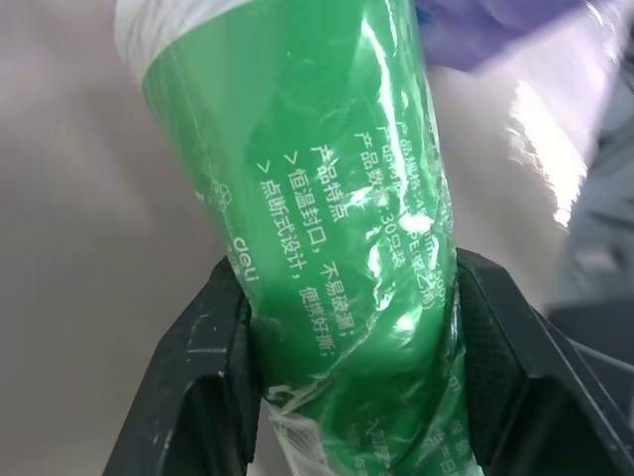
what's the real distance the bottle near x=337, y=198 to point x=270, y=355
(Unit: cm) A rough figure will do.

Around 3 cm

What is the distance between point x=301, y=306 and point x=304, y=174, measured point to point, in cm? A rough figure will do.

Around 2 cm

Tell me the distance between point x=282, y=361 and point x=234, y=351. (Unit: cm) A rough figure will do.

Around 1 cm

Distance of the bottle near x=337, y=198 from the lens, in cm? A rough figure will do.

Around 6 cm

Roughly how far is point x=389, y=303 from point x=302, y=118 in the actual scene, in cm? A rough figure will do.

Around 3 cm

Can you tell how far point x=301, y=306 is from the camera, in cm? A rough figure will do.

Around 6 cm

